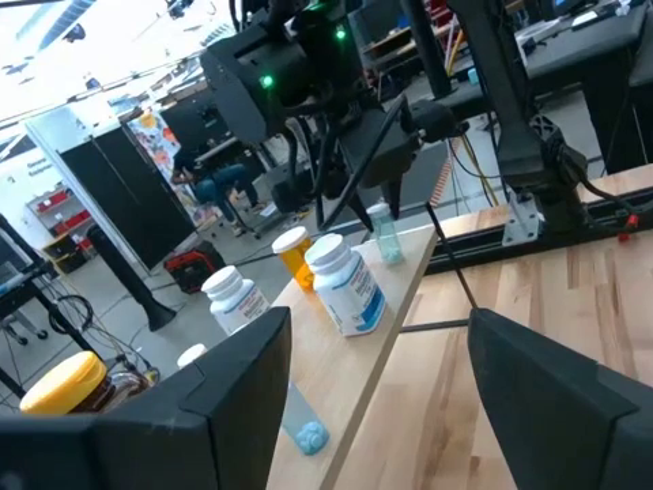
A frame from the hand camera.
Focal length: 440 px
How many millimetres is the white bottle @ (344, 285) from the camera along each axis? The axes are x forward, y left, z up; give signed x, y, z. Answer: (368, -3, -30)
